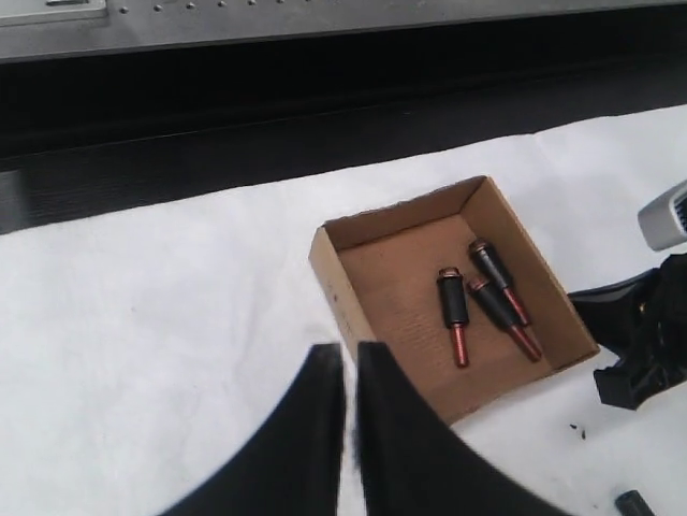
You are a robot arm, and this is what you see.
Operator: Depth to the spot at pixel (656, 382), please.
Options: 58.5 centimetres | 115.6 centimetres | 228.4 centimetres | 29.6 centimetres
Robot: 29.6 centimetres
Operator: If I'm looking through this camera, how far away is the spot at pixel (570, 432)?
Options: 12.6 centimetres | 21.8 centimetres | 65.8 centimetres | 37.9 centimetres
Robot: 37.9 centimetres
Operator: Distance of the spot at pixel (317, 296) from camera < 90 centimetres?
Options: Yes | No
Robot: Yes
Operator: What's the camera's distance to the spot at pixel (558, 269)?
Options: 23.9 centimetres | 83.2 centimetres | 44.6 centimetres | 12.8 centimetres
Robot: 44.6 centimetres
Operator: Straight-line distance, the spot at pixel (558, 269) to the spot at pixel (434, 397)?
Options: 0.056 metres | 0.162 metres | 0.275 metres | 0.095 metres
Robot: 0.162 metres
